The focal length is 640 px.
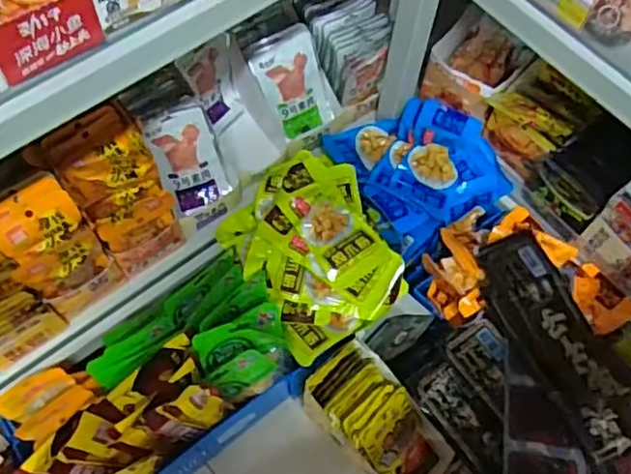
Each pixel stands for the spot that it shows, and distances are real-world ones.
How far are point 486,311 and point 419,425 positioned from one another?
16.5cm

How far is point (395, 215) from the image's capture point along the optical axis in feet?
2.413

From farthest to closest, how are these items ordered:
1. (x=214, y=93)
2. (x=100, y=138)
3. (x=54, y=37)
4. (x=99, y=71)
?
(x=214, y=93), (x=100, y=138), (x=99, y=71), (x=54, y=37)

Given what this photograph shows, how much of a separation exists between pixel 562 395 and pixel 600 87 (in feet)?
1.007

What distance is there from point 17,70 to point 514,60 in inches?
22.02

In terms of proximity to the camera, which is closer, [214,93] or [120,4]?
[120,4]

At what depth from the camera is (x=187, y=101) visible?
2.269 feet

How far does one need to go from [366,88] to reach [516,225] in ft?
0.781

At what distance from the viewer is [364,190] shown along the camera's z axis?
0.740m

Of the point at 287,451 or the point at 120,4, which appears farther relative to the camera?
the point at 287,451

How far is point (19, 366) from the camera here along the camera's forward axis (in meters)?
0.661

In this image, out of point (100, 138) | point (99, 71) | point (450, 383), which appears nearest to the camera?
point (99, 71)

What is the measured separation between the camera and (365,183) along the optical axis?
2.434 ft

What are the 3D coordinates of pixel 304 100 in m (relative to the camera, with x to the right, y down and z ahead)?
(-0.012, -0.160, 0.753)

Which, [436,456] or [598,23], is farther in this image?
[436,456]

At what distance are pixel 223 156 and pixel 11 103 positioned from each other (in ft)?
1.105

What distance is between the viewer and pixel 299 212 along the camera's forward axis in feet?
2.308

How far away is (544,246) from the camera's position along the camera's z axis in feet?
2.412

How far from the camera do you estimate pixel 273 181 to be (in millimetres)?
732

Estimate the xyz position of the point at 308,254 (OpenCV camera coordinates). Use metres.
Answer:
(-0.007, 0.019, 0.698)

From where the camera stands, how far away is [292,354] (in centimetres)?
71.8

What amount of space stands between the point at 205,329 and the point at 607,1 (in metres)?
0.474

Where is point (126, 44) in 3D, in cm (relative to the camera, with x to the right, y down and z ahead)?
(-12.6, -12.7, 42.7)
